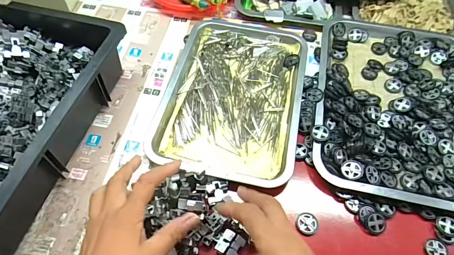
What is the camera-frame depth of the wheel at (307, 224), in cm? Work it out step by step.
Edges: (307, 212), (307, 235)
Actual size across the view ≈ 3.0 cm
Size in pixels = 235 − 212 = 23 px
Focal length ≈ 310 px
Depth = focal length × actual size / size in pixels = 310 × 3.0 / 23 = 40.4 cm
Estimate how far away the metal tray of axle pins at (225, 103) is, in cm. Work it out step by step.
Edges: (248, 24), (214, 176)
Actual size across the view ≈ 25.1 cm
Size in pixels = √((248 − 214)² + (176 − 24)²) = 156 px
Depth = focal length × actual size / size in pixels = 310 × 25.1 / 156 = 49.9 cm
